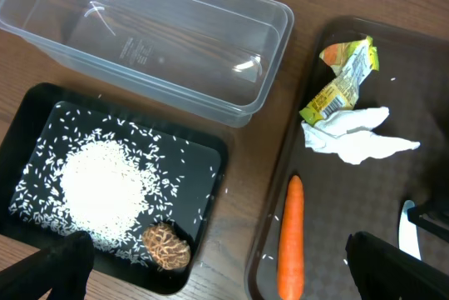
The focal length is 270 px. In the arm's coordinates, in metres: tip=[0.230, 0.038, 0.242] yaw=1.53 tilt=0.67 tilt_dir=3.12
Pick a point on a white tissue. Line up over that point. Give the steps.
White tissue: at (341, 136)
Spot straight below the gripper: (223, 219)
Gap right in the image ≈ 0.141 m
Gap up in the image ≈ 0.101 m
Image right, in the arm's axes = (cos(yaw), sin(yaw)) = (cos(1.53), sin(1.53)) = (0.041, 0.999)
Image up, in the arm's axes = (-sin(yaw), cos(yaw)) = (-0.999, 0.041)
Move = gap right × image right + gap up × image up = 0.141 × (0.041, 0.999) + 0.101 × (-0.999, 0.041) = (-0.095, 0.145) m
New position = tip + move = (0.230, 0.038) + (-0.095, 0.145) = (0.135, 0.183) m
Distance to move = √((-0.095)² + 0.145²) = 0.173 m
Already lined up (within 0.02 m)? 0.173 ≥ 0.02, so no
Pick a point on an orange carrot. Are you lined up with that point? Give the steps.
Orange carrot: at (291, 279)
Spot straight below the gripper: (223, 219)
Gap right in the image ≈ 0.076 m
Gap up in the image ≈ -0.063 m
Image right, in the arm's axes = (cos(yaw), sin(yaw)) = (cos(1.53), sin(1.53)) = (0.041, 0.999)
Image up, in the arm's axes = (-sin(yaw), cos(yaw)) = (-0.999, 0.041)
Move = gap right × image right + gap up × image up = 0.076 × (0.041, 0.999) + (-0.063) × (-0.999, 0.041) = (0.066, 0.073) m
New position = tip + move = (0.230, 0.038) + (0.066, 0.073) = (0.296, 0.111) m
Distance to move = √(0.066² + 0.073²) = 0.098 m
Lined up (within 0.02 m)? 0.098 ≥ 0.02, so no
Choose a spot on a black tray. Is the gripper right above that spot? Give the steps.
Black tray: at (433, 96)
Spot straight below the gripper: (223, 219)
Gap right in the image ≈ 0.283 m
Gap up in the image ≈ 0.166 m
Image right, in the arm's axes = (cos(yaw), sin(yaw)) = (cos(1.53), sin(1.53)) = (0.041, 0.999)
Image up, in the arm's axes = (-sin(yaw), cos(yaw)) = (-0.999, 0.041)
Move = gap right × image right + gap up × image up = 0.283 × (0.041, 0.999) + 0.166 × (-0.999, 0.041) = (-0.154, 0.290) m
New position = tip + move = (0.230, 0.038) + (-0.154, 0.290) = (0.076, 0.328) m
Distance to move = √((-0.154)² + 0.290²) = 0.328 m
Lined up (within 0.02 m)? 0.328 ≥ 0.02, so no
